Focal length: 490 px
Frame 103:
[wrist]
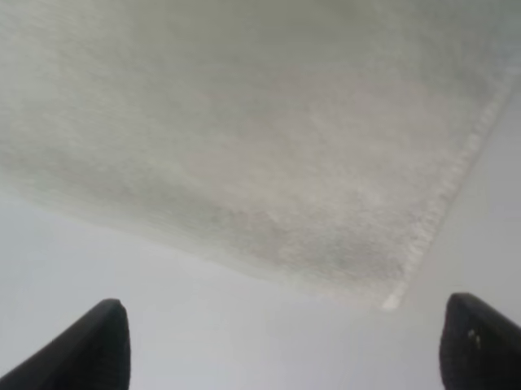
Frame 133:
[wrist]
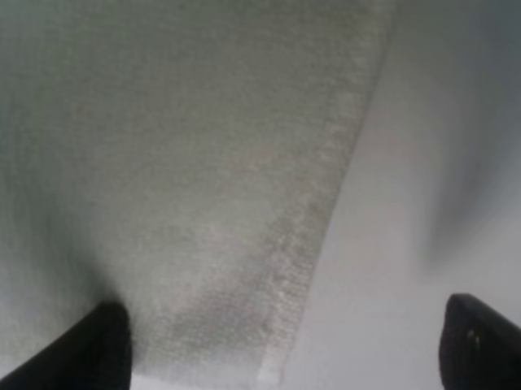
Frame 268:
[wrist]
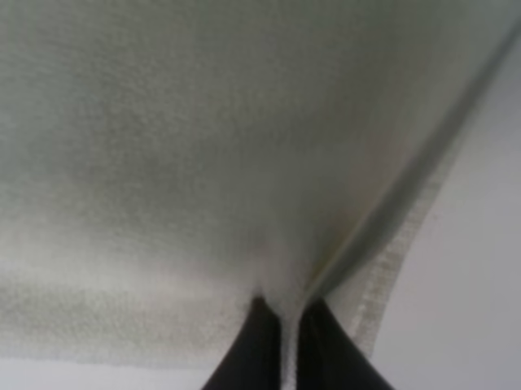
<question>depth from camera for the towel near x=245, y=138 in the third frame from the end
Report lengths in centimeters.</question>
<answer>approx. 18.2 cm</answer>
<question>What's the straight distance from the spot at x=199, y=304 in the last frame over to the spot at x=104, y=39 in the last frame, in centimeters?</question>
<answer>approx. 6.4 cm</answer>
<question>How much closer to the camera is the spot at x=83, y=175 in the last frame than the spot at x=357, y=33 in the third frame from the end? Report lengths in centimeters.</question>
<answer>7.3 cm</answer>
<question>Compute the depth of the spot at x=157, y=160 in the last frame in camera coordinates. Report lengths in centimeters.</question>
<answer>approx. 10.4 cm</answer>
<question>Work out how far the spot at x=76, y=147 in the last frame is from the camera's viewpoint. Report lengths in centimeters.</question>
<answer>approx. 10.0 cm</answer>
